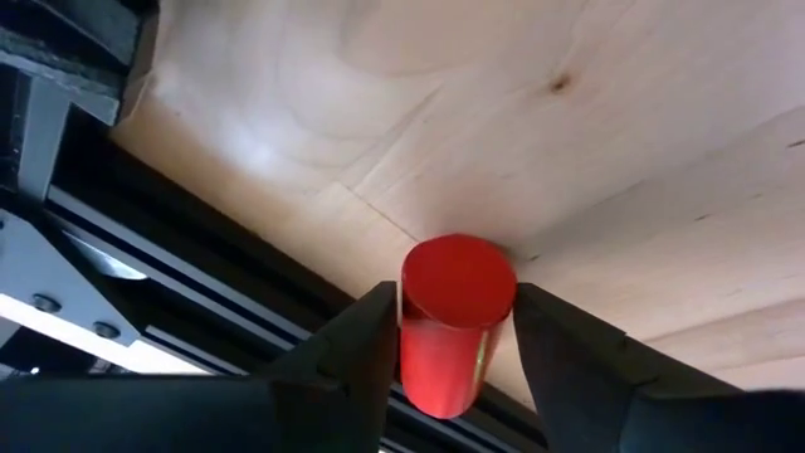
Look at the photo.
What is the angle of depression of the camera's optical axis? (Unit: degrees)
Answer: 44
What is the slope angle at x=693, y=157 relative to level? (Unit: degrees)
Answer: 0
